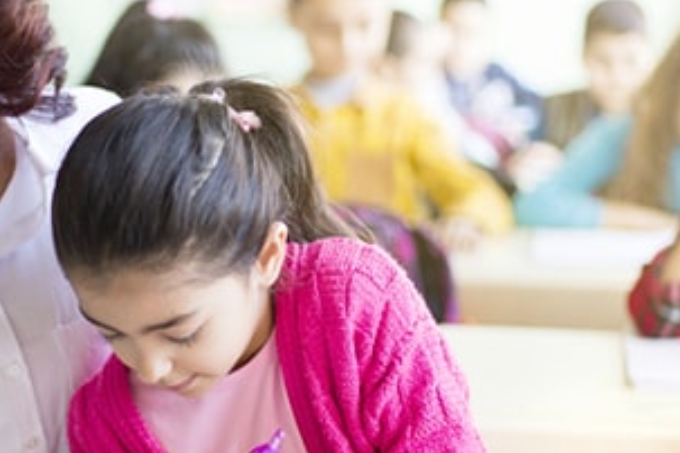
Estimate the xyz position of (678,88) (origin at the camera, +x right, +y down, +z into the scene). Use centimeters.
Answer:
(62, -25, 301)

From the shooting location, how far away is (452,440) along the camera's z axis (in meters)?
1.18

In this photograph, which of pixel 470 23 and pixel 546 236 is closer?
pixel 546 236

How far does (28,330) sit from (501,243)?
72.6 inches

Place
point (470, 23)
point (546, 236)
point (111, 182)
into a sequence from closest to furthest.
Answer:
point (111, 182)
point (546, 236)
point (470, 23)

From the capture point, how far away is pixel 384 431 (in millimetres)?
1193

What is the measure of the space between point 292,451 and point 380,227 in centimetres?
105

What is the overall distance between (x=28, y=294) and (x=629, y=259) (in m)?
1.61

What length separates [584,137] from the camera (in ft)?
12.3

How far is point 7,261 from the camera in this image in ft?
4.29

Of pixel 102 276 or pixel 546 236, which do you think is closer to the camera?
pixel 102 276

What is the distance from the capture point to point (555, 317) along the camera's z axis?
8.53 feet

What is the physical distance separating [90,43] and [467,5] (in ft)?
3.30

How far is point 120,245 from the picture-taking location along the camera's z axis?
1.10 meters

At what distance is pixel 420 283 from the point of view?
2352 mm

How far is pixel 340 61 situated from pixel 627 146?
623 mm

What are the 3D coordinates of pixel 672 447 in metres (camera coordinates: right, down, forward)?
(0.32, 0.22, 1.56)

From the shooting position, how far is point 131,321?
1125mm

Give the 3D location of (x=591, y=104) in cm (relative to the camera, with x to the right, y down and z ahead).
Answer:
(61, -30, 398)

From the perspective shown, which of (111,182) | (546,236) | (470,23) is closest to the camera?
(111,182)

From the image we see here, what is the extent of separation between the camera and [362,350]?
1191 millimetres

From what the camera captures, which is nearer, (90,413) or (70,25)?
(90,413)

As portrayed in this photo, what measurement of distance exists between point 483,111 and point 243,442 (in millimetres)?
3034
